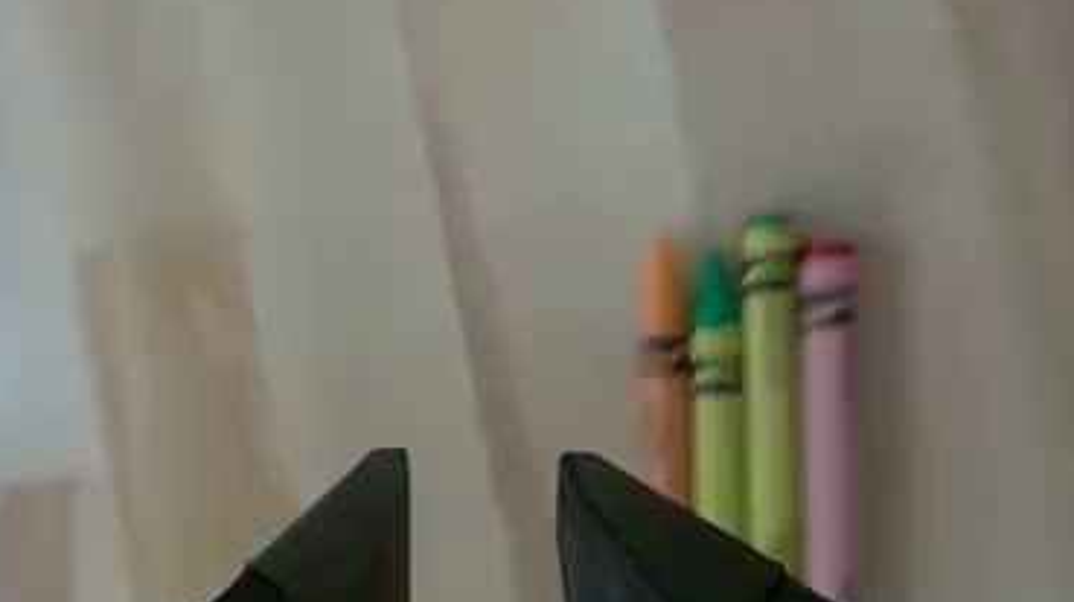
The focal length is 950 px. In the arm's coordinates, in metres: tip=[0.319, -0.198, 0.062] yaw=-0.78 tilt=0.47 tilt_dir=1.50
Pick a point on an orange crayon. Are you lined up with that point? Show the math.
Orange crayon: pixel (662, 292)
Going straight down, the gripper lands at: (573, 431)
Offset right in the image: about 0.016 m
Offset up in the image: about 0.025 m
Image right, in the arm's axes = (cos(yaw), sin(yaw)) = (cos(-0.78), sin(-0.78)) = (0.711, -0.703)
Image up, in the arm's axes = (-sin(yaw), cos(yaw)) = (0.703, 0.711)
Move = offset right * image right + offset up * image up = 0.016 * (0.711, -0.703) + 0.025 * (0.703, 0.711) = (0.029, 0.007) m
Goal = tip + move = (0.319, -0.198) + (0.029, 0.007) = (0.348, -0.191) m
Length of the move = sqrt(0.029^2 + 0.007^2) = 0.030 m
Lined up (within 0.02 m)? 0.030 >= 0.02, so no
